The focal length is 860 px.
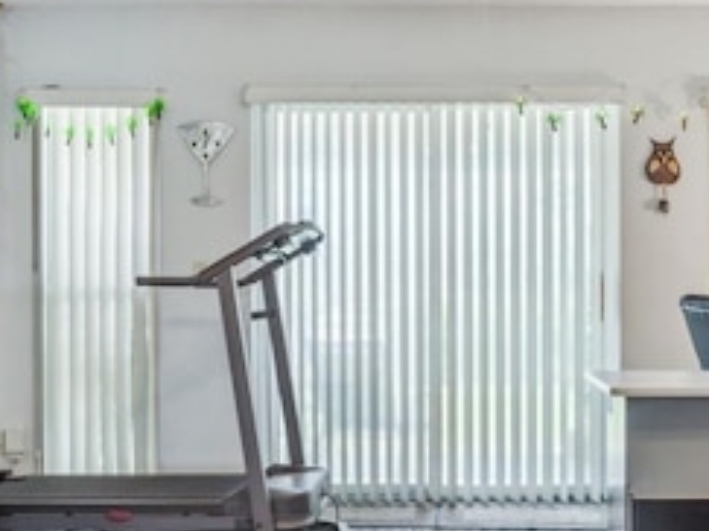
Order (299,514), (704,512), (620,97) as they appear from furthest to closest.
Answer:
(620,97), (299,514), (704,512)

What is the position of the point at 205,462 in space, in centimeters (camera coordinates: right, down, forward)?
(-71, 97, 438)

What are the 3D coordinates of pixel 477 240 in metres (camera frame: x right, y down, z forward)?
(0.62, -0.13, 4.22)

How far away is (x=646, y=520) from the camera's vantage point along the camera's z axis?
2600 mm

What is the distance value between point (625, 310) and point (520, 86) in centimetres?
124

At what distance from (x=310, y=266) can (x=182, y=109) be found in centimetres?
101

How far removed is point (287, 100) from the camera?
427 centimetres

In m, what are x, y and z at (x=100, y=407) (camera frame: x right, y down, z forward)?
(-1.23, 0.69, 4.43)

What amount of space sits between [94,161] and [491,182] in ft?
6.45

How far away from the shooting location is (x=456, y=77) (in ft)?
13.9

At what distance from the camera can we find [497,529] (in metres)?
3.81

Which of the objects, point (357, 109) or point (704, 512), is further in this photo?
point (357, 109)

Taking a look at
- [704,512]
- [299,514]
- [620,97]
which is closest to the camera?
[704,512]

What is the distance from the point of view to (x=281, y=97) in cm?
427

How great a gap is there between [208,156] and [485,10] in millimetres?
1555

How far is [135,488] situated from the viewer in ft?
12.5

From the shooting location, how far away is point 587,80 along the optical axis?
13.7 feet

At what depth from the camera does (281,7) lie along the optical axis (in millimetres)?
4321

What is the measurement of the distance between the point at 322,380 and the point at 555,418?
1.17 m

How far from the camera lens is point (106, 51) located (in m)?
4.45

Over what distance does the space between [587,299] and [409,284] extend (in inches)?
34.9
